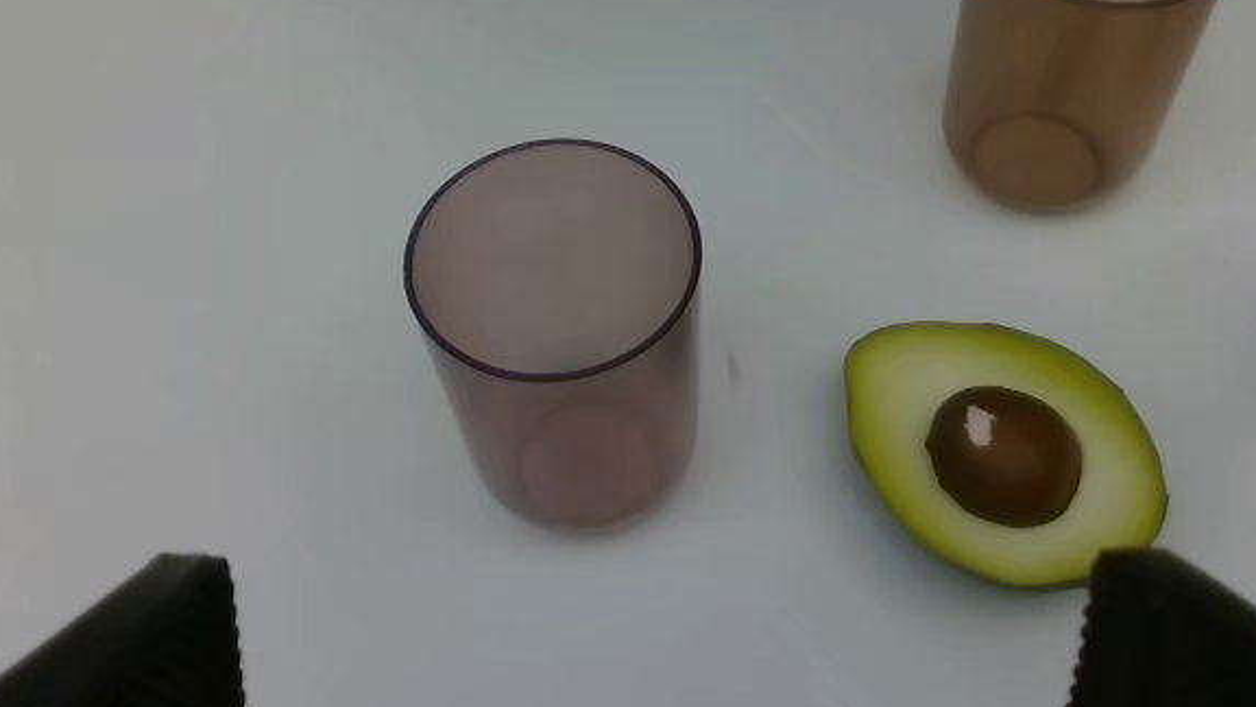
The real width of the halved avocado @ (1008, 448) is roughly 7.6cm.
